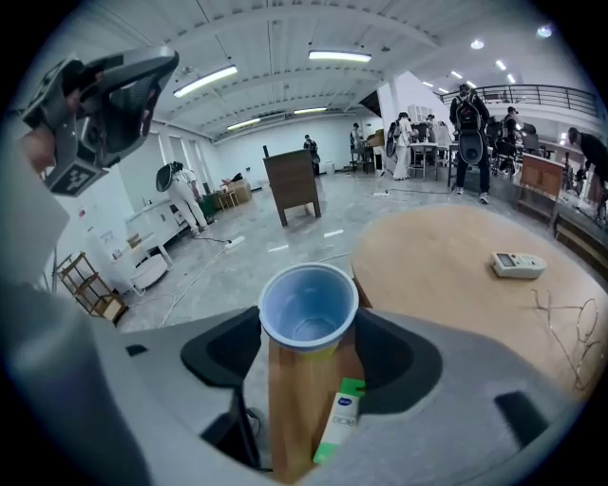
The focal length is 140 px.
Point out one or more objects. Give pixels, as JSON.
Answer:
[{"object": "cup", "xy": [310, 307]}, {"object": "drawer", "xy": [290, 408]}]

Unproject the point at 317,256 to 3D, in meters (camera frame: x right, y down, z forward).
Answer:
(0.082, 0.136, 1.003)

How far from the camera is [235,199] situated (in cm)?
369.4

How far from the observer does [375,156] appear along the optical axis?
340.6 cm

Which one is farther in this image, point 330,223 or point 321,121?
point 321,121

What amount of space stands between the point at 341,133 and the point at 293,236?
5968 mm

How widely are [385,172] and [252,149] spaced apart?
4940 millimetres

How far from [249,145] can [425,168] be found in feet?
19.298

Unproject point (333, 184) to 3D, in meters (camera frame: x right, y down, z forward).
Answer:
(0.674, -1.294, 3.315)

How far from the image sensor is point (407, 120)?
2.105m

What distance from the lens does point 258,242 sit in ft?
4.545

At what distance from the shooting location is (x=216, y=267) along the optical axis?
1135 millimetres

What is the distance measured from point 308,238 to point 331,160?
5515 millimetres

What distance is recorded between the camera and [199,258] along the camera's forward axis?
134.1 cm

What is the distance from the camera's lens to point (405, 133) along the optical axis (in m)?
2.210

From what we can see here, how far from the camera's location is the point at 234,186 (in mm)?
3726

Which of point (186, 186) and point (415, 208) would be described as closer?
point (415, 208)

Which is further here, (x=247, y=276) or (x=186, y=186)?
(x=186, y=186)
